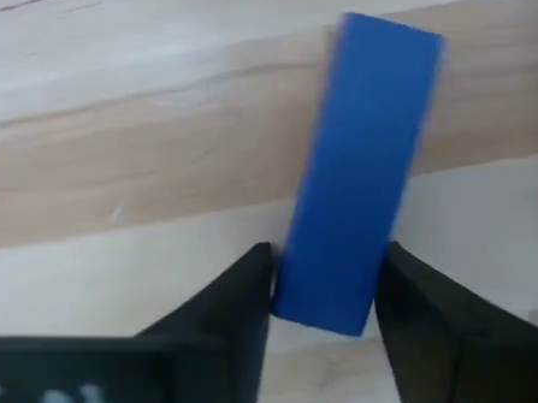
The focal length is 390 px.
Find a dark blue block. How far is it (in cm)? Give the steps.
Position in the image: (389, 53)
Endpoints: (318, 327), (395, 24)
Span in the image = √((395 − 318)² + (327 − 24)²) = 313 px
True span ≈ 6.9 cm
Distance = focal length × true span ÷ span in the image = 390 × 6.9 ÷ 313 = 8.6 cm
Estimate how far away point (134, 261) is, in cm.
10.7
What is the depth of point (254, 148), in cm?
10.1
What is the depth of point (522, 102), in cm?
9.7
